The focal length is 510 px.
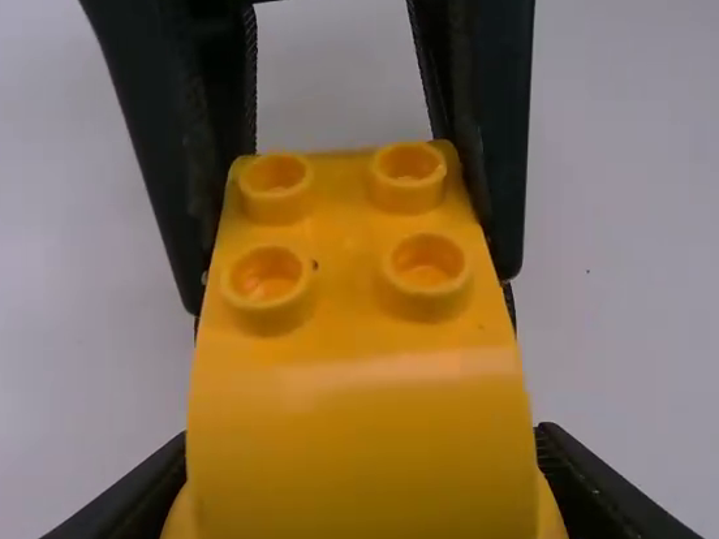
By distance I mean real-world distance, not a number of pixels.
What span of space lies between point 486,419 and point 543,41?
0.642ft

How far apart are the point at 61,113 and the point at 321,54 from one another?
0.10 m

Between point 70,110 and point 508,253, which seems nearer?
point 508,253

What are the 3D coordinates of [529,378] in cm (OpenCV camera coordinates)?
(3.8, 2.4, 11.4)

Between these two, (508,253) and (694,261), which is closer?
(508,253)

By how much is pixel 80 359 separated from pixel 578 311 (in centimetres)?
12.2

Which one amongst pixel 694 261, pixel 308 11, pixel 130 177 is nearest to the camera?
pixel 694 261

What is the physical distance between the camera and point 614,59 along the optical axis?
0.628 feet

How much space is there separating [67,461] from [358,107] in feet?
0.45

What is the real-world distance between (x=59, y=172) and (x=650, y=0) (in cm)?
24.6

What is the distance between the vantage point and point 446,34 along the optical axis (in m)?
0.09

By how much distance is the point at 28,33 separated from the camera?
0.23 meters

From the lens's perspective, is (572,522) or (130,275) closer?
(572,522)

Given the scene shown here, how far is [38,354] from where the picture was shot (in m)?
0.12

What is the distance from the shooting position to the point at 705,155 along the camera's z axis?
156mm

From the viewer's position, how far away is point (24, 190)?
16.3 centimetres

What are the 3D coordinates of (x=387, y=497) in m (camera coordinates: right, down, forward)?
(0.003, 0.022, 0.048)

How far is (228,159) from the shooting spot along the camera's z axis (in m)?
0.08

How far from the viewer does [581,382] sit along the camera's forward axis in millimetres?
112

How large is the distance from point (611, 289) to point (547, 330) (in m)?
0.02

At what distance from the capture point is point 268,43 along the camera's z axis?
0.21 metres

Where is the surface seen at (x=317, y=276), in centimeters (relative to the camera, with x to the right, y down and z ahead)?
(-0.5, 0.1, 5.7)

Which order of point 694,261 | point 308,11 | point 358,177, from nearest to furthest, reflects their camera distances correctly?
1. point 358,177
2. point 694,261
3. point 308,11
